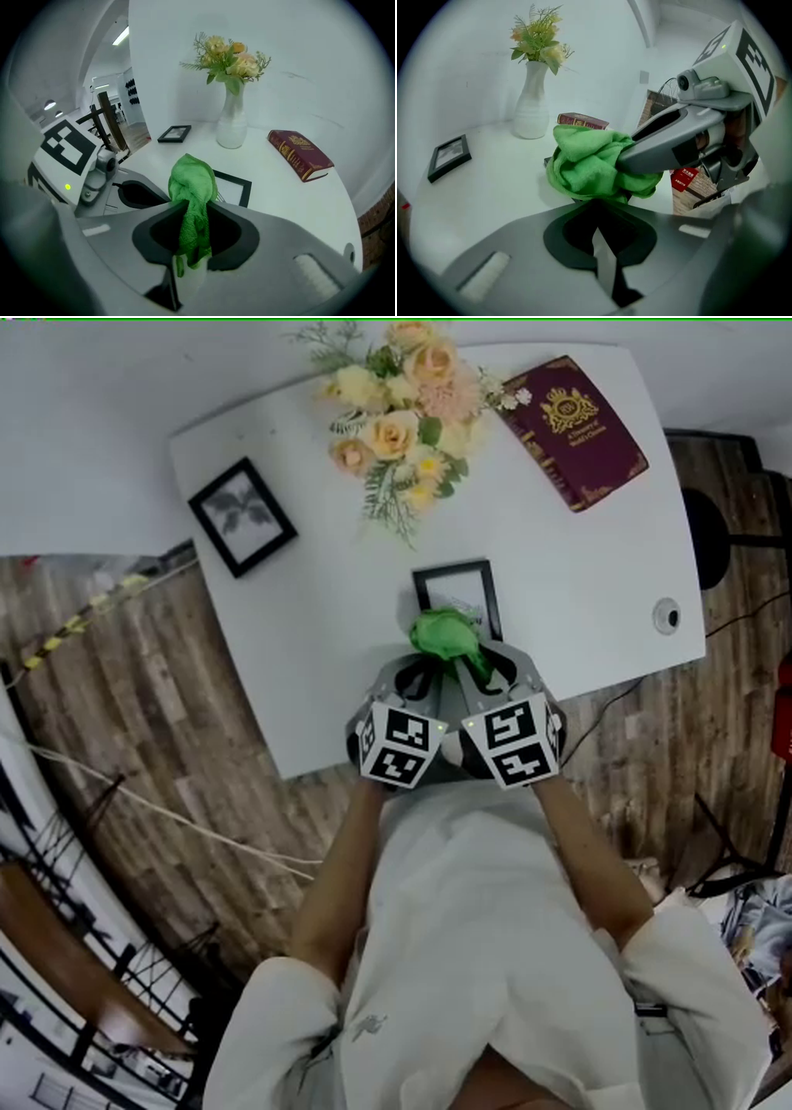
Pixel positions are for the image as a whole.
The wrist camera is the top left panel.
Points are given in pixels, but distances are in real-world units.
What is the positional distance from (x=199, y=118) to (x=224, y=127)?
0.309m

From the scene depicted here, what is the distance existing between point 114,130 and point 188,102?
5.571 ft

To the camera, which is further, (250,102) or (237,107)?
(250,102)

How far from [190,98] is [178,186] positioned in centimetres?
51.8

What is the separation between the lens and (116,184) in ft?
0.326

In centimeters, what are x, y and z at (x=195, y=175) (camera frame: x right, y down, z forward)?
(-0.4, 2.6, 11.6)

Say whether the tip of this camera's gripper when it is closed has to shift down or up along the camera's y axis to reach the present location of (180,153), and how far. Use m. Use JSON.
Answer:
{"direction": "up", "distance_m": 0.060}

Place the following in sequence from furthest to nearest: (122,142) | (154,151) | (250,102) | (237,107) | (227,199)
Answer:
(122,142) → (250,102) → (154,151) → (237,107) → (227,199)

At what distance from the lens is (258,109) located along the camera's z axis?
375 mm

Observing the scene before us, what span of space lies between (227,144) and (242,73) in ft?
0.665

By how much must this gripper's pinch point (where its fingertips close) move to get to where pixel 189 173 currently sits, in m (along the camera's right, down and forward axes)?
(-0.005, -0.030, 0.014)

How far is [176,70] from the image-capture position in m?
0.404

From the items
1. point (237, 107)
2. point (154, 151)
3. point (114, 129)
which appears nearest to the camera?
point (237, 107)

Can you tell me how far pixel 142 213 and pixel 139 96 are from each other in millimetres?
887

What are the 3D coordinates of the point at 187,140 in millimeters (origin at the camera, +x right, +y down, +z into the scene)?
(-45, -58, 367)

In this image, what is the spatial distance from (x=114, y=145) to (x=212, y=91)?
2790mm

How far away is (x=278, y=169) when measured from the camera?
21.0 centimetres

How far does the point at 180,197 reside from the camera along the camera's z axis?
111 millimetres

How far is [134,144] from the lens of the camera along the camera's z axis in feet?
6.786

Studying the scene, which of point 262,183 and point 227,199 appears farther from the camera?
point 262,183

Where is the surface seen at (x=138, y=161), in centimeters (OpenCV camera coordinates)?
(-20.8, 2.3, 28.9)

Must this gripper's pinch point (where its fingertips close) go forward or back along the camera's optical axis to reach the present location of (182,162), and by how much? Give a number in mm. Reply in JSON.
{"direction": "forward", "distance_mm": 35}

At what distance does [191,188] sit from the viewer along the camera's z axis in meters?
0.104

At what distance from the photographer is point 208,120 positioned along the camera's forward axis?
20.38 inches

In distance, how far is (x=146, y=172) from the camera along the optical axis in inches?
9.73

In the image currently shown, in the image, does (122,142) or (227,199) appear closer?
(227,199)

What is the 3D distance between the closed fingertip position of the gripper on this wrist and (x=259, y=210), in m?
0.138
